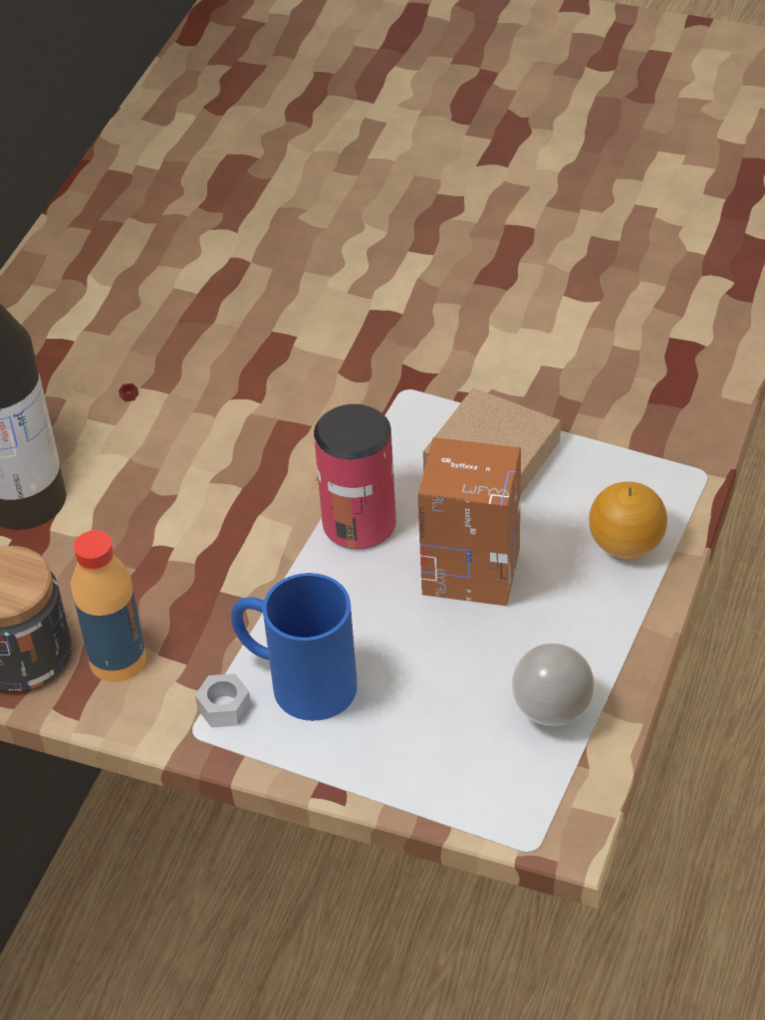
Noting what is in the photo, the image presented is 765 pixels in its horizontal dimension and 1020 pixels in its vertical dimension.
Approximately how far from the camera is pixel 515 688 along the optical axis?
5.322 ft

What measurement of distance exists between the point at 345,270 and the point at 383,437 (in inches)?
15.15

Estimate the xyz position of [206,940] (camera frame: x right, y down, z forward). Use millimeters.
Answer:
(-215, 526, 2470)

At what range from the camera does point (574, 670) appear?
1607mm

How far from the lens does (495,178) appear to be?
2136mm

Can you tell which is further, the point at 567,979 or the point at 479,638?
the point at 567,979

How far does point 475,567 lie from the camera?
1.705m

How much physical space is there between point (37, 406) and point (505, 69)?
795 millimetres

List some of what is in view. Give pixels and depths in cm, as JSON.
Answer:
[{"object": "mug", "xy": [305, 663], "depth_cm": 160.5}, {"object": "nut", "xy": [220, 689], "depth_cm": 167.5}]

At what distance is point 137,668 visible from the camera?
5.578 ft

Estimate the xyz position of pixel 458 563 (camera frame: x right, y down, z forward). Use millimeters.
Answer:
(64, 45, 1706)

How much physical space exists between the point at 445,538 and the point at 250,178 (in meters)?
0.631

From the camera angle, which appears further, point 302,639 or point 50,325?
point 50,325

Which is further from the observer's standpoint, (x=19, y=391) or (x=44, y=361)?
(x=44, y=361)

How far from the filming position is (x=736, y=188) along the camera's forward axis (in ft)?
6.916

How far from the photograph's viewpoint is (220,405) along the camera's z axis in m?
1.919

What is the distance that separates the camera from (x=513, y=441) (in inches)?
72.01

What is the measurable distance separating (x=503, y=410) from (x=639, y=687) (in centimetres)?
31.8
